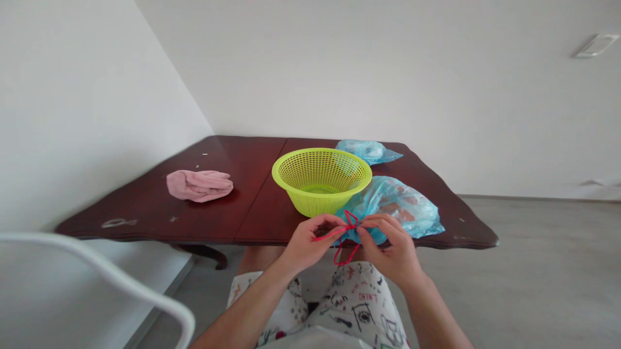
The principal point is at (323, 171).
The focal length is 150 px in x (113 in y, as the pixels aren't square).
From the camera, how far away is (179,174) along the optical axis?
0.505m

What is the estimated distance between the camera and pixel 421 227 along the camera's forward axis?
0.380 metres

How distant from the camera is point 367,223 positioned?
0.959 ft

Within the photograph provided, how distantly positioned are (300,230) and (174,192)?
0.497 metres

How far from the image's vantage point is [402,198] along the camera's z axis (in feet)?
1.338

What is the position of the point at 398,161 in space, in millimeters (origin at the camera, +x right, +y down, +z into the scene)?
(424, -76, 854)

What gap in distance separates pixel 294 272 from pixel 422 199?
37.3 cm

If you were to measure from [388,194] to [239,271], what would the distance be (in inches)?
24.66

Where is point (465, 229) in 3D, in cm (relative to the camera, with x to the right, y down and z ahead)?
(47.6, 25.4, 50.4)

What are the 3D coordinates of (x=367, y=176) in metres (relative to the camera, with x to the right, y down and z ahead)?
(0.113, 0.016, 0.383)

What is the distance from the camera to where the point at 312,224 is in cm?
29.5

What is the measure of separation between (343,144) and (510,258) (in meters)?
1.723

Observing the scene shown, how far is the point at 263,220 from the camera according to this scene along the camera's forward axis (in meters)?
0.483

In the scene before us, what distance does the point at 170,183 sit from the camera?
0.502 metres

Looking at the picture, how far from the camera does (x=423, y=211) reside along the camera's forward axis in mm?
382

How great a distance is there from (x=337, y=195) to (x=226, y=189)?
435 mm

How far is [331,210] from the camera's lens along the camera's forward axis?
408 millimetres

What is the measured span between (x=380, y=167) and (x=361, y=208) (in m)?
0.575
